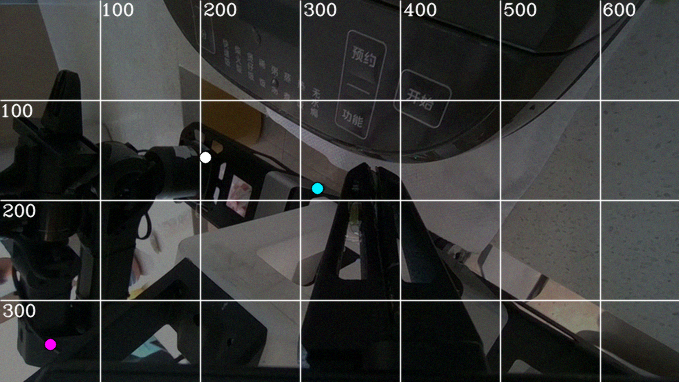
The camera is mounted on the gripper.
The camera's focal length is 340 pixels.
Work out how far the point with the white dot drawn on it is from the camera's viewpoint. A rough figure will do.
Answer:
59 centimeters
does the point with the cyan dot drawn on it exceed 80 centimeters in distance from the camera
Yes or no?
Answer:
No
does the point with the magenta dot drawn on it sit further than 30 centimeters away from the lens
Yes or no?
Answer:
Yes
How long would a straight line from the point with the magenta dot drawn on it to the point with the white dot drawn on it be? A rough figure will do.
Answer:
34 centimeters
